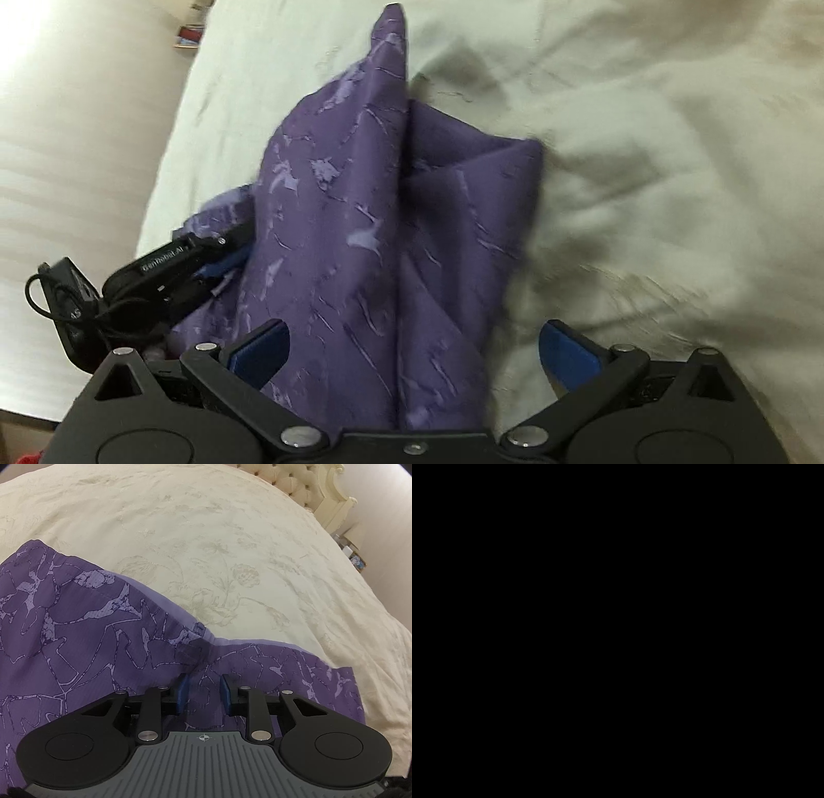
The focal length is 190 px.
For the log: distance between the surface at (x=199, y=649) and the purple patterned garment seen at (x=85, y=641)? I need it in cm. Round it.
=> Estimated: 9 centimeters.
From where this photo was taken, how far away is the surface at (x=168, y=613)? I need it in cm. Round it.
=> Approximately 15 centimeters.
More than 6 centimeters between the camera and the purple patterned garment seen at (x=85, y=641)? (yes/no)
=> yes
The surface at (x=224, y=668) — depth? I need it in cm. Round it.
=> Its depth is about 15 centimeters.
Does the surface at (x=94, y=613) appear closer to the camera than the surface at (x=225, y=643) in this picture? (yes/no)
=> yes
